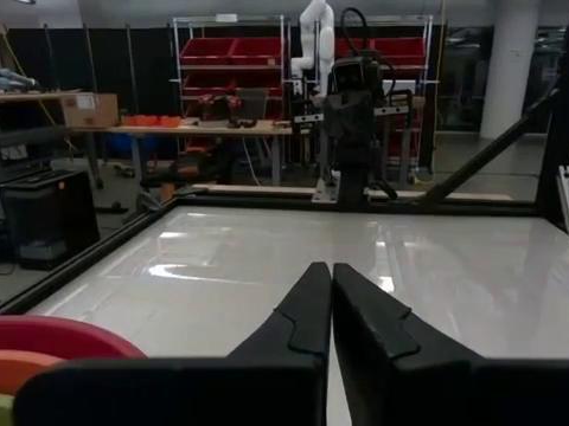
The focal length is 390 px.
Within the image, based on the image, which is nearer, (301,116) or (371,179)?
(301,116)

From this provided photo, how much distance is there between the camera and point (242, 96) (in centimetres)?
325.1

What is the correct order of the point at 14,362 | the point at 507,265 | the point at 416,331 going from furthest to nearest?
the point at 507,265 → the point at 14,362 → the point at 416,331

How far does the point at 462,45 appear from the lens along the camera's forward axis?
4.413 metres

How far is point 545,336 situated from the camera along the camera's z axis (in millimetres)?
375

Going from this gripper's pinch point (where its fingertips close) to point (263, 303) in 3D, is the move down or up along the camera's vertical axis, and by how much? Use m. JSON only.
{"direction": "down", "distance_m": 0.087}

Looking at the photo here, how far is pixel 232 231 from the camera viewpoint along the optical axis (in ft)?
2.221

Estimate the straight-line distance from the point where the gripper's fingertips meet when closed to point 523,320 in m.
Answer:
0.396

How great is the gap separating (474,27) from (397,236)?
4762 mm

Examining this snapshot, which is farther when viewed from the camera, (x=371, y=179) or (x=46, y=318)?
(x=371, y=179)

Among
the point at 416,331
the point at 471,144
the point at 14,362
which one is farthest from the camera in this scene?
the point at 471,144

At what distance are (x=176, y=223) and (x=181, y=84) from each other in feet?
11.277

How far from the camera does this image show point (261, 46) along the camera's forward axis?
151.92 inches

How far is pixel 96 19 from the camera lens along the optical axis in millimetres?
4210

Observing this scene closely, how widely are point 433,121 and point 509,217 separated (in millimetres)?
3438

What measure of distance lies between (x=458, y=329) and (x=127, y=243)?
1.659 feet

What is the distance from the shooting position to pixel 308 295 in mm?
83

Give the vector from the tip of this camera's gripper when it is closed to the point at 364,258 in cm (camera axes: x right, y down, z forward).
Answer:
(10.2, 4.7, 45.1)

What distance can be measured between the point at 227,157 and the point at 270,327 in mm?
3178

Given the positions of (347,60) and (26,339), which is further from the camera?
(347,60)

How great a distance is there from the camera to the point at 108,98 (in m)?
2.974

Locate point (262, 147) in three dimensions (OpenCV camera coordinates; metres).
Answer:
(-0.192, -0.587, 3.458)

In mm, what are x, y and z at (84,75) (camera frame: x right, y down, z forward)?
(-2095, -1451, 4131)

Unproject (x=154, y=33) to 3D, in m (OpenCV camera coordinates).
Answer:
(-1.318, -1.829, 3.977)

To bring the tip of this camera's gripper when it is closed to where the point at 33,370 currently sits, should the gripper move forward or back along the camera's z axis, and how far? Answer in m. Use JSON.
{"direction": "forward", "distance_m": 0.106}

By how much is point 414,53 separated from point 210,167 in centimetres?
248.3

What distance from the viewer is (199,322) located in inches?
16.54
